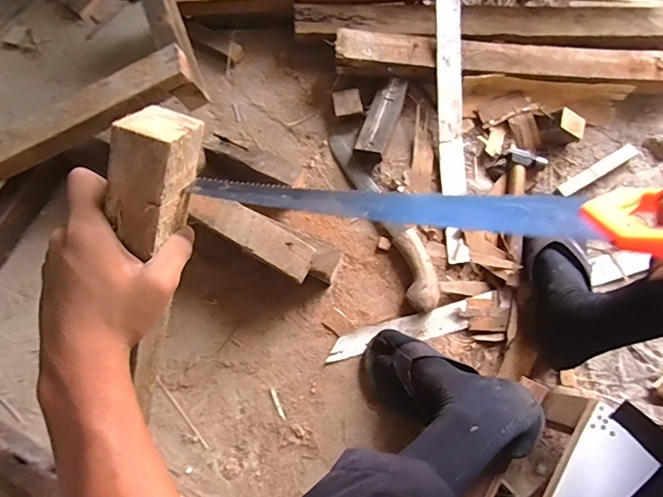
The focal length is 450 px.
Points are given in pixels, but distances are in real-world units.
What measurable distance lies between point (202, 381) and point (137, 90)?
45.8 cm

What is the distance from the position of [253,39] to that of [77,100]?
346 millimetres

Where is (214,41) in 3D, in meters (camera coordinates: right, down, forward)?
(-0.226, -0.402, 0.879)

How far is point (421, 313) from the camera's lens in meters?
0.723

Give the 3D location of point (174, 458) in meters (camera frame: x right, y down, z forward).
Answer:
(-0.237, 0.316, 0.684)

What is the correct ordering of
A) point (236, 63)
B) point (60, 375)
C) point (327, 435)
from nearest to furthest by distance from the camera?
point (60, 375)
point (327, 435)
point (236, 63)

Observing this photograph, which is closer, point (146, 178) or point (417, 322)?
point (146, 178)

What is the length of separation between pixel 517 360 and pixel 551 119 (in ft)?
1.406

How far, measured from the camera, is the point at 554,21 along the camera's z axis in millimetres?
840

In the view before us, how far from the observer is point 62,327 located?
0.283 meters

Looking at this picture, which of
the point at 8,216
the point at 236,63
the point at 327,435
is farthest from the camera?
the point at 236,63

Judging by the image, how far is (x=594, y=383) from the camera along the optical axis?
729 millimetres

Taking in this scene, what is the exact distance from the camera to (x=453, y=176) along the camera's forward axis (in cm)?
79.4

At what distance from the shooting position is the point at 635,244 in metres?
0.310

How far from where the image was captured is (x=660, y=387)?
0.718 metres

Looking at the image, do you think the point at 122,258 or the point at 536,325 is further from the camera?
the point at 536,325

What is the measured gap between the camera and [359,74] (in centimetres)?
80.7

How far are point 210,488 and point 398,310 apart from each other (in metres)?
0.389

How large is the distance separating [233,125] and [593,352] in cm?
69.9

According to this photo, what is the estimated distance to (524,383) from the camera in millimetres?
619

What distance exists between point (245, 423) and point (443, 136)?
0.581 metres

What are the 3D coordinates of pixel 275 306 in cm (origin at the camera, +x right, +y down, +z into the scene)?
(-9.2, 9.6, 74.4)

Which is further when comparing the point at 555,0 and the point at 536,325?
the point at 555,0
